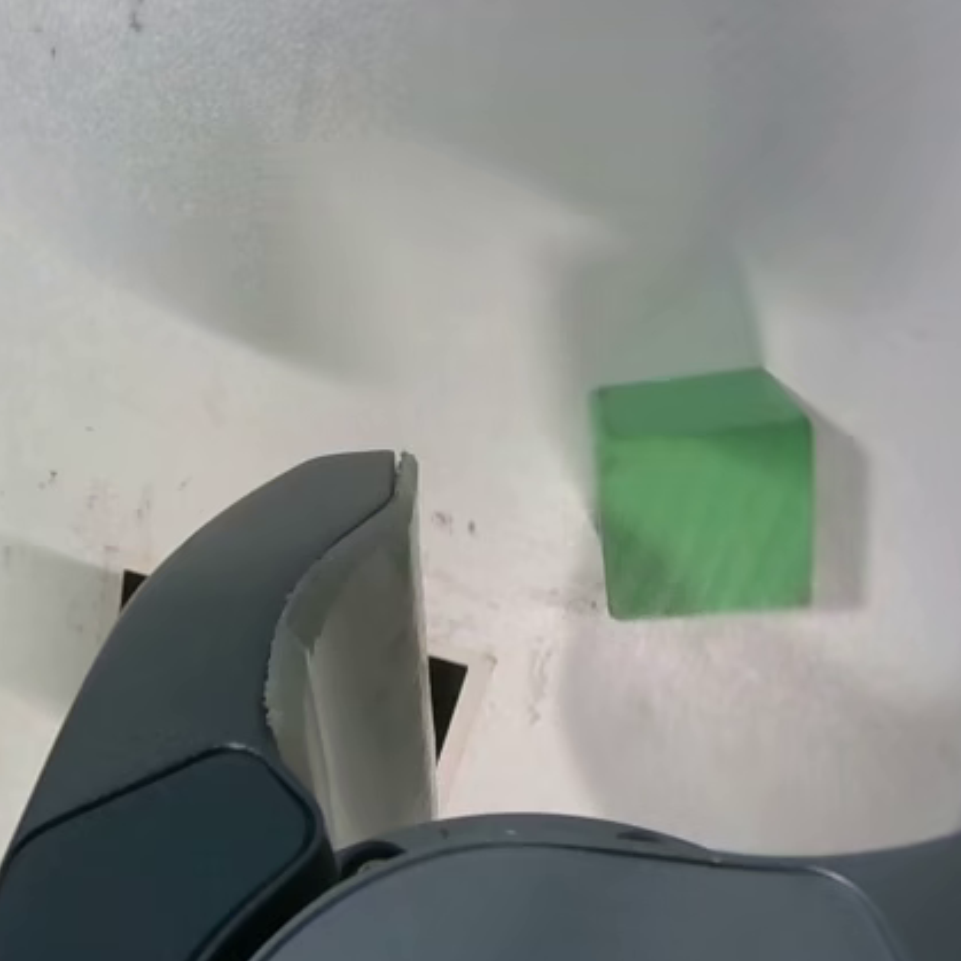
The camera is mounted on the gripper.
For the green cube, the width is 4.0 centimetres.
Seen from the camera, the green cube lies at a depth of 17.0 centimetres.
